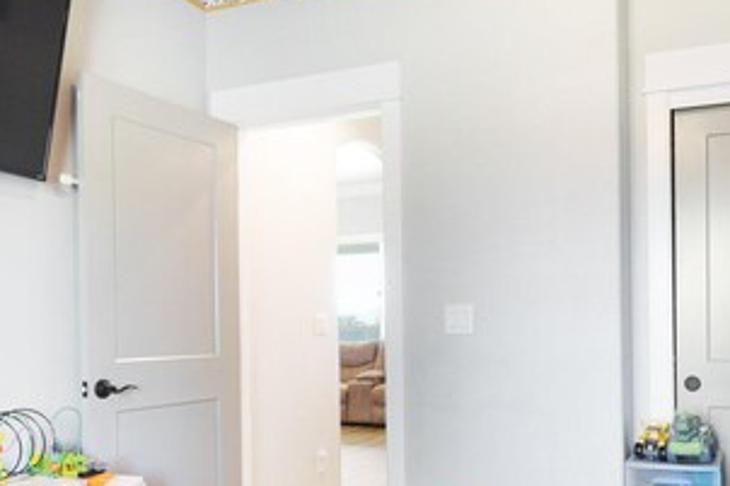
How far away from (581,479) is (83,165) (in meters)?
2.04

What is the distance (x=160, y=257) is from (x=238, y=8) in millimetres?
1200

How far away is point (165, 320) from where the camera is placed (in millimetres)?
2861

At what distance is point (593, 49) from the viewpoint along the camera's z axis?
2607 millimetres

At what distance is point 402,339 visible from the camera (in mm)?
2863

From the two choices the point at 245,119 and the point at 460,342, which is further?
the point at 245,119

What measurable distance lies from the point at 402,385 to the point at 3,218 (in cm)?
147

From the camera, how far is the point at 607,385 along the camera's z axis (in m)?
2.45

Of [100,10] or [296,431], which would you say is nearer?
[100,10]

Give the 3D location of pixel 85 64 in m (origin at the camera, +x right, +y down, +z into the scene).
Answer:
(-0.99, -0.63, 2.88)

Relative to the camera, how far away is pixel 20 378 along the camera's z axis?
252 centimetres

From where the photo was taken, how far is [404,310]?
2864mm

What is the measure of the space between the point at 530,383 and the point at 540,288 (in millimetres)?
350

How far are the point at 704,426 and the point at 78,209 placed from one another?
232 cm

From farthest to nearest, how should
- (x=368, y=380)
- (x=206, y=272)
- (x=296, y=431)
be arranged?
(x=368, y=380)
(x=296, y=431)
(x=206, y=272)

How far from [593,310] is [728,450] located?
0.77 metres

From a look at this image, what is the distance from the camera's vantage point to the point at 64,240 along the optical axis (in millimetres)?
2731

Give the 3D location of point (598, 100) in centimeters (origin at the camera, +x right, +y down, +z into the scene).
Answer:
(83, -50, 257)

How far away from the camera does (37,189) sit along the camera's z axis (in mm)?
2663

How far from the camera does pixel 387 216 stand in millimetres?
2951

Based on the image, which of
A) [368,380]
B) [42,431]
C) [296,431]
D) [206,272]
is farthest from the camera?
[368,380]

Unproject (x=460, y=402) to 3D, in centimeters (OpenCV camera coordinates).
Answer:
(37, 62, 272)
